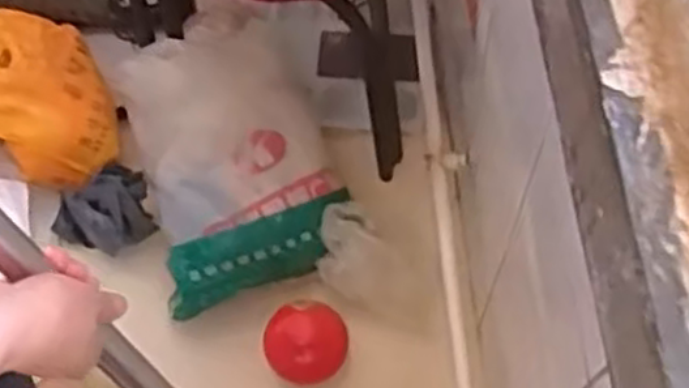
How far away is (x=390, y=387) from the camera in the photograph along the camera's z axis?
4.171ft

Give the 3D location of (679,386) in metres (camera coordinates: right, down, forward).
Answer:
(0.094, 0.054, 0.261)

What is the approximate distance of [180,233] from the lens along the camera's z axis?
4.034 ft

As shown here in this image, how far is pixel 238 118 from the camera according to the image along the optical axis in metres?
1.230

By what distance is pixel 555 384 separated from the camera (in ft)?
3.865

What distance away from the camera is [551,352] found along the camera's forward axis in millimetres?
1191

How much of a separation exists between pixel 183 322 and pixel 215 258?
121 mm

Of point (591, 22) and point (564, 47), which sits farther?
point (564, 47)

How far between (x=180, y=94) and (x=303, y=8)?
308 mm

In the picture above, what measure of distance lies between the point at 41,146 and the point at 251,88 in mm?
313

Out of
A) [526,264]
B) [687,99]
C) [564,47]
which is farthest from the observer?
[526,264]

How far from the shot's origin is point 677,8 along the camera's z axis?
300 mm

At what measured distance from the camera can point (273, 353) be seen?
47.60 inches

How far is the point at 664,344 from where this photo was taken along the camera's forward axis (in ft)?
0.875

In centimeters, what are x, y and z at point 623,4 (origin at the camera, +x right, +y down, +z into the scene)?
(9.4, -6.4, 31.1)

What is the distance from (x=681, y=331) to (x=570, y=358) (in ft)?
3.093

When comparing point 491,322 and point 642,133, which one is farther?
point 491,322

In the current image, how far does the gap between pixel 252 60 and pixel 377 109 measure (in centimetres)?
23.7

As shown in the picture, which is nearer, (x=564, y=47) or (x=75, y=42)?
(x=564, y=47)

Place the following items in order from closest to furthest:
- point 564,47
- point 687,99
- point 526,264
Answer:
point 687,99
point 564,47
point 526,264

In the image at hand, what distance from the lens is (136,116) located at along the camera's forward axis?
1.248 meters

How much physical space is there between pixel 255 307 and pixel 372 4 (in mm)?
472

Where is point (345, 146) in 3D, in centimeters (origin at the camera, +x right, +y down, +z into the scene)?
(0.1, -7.1, 140.6)
